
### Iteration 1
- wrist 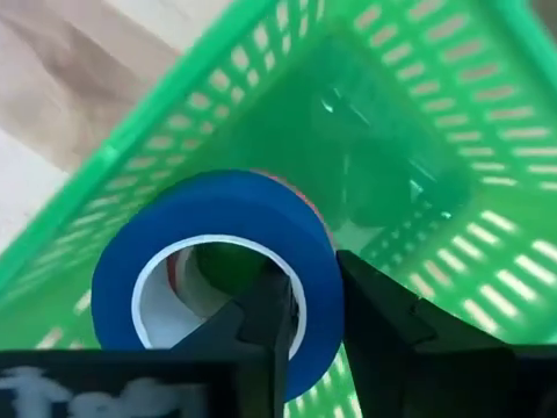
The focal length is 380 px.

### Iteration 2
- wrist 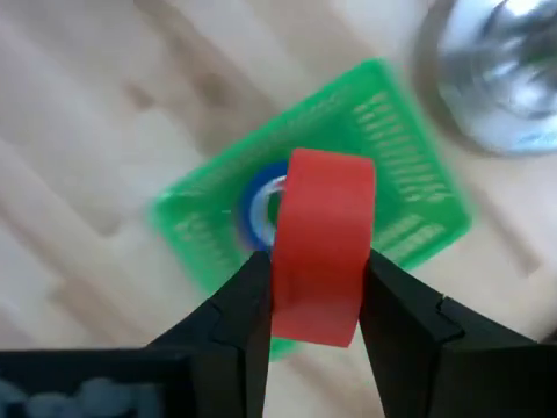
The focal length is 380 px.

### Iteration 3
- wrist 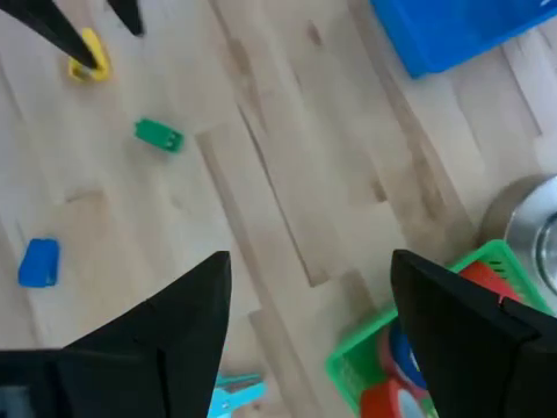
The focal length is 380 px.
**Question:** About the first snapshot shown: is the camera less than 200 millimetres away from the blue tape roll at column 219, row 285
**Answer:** yep

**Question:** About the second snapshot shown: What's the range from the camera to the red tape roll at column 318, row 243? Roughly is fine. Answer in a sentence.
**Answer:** Measured from the camera, the red tape roll at column 318, row 243 is 93 millimetres away.

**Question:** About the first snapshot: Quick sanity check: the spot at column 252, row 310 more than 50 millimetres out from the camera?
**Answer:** yep

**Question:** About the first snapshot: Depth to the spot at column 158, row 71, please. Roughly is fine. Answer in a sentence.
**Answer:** The spot at column 158, row 71 is at a depth of 134 millimetres.

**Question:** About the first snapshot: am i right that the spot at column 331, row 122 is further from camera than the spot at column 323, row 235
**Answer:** yep

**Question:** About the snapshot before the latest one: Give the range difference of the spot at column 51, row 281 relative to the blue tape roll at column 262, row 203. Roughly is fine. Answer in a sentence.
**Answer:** The depth gap between the blue tape roll at column 262, row 203 and the farther spot at column 51, row 281 is 48 millimetres.

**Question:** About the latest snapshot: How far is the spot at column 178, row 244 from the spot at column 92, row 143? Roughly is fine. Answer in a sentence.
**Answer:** A straight line from the spot at column 178, row 244 to the spot at column 92, row 143 would be 113 millimetres long.

